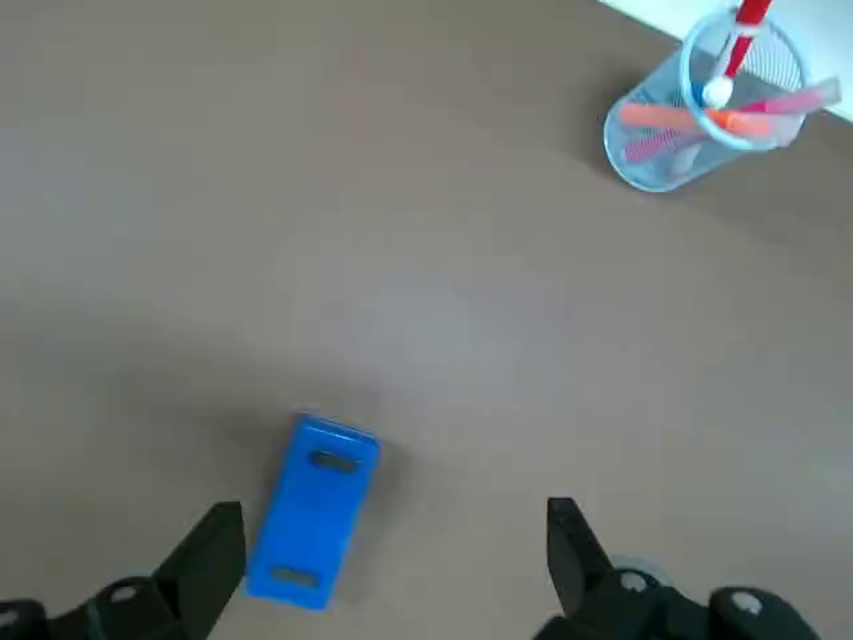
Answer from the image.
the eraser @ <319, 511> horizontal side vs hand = left
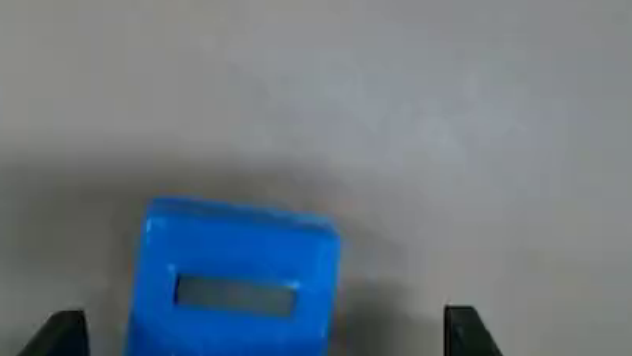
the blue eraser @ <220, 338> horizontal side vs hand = left
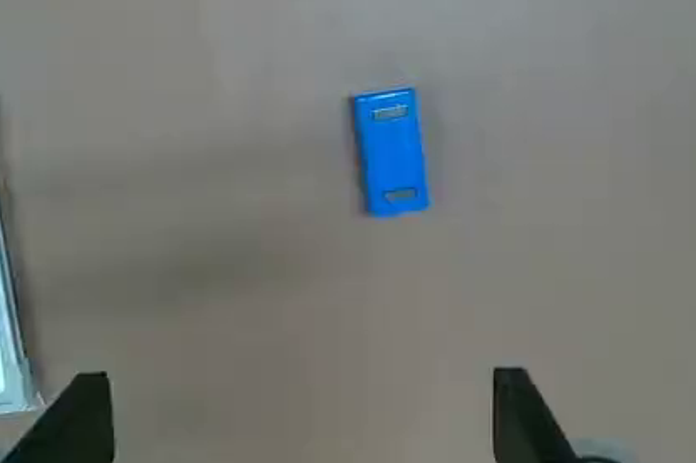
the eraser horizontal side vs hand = right
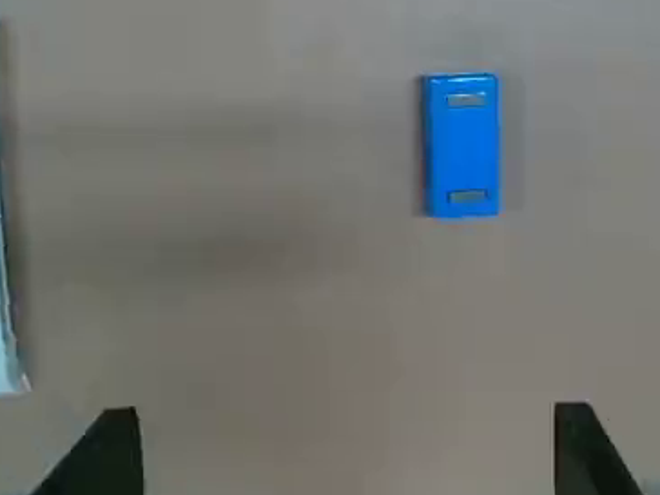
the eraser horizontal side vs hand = right
